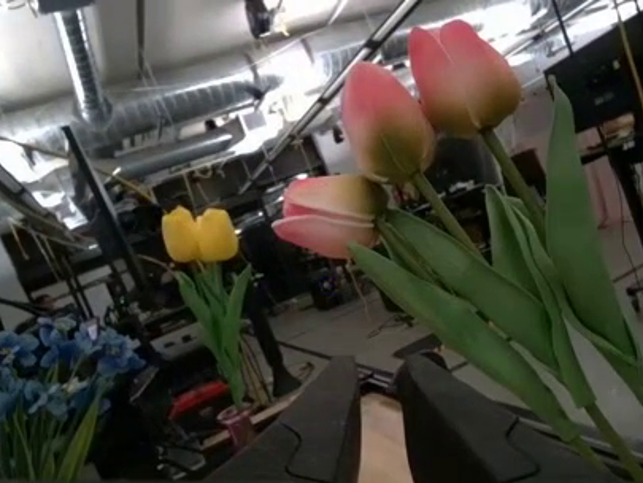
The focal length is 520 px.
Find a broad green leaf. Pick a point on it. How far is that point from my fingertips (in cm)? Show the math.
Where the fingertips would meet: at (384, 376), depth ~ 10.9 cm
Broad green leaf: at (437, 309), depth ~ 19.0 cm
Ahead = object depth - fingertip depth = 19.0 - 10.9 = 8.1 cm
Right of the fingertips ~ 2.7 cm
Down from the fingertips ~ -1.1 cm
Distance = sqrt(ahead**2 + right**2 + down**2) = sqrt(8.1**2 + 2.7**2 + (-1.1)**2) = 8.6 cm
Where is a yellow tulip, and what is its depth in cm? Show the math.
Pixel: (215, 231)
Edge pixels: (216, 208), (216, 261)
Apparent size = 261 - 208 = 53 px
Real size ~ 4.8 cm
Depth = focal length * real size / apparent size = 520 * 4.8 / 53 = 47.1 cm
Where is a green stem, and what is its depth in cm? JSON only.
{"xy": [491, 143], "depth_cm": 18.5}
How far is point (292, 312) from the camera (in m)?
6.78
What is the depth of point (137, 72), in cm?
418.0
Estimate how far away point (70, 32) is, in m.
3.26
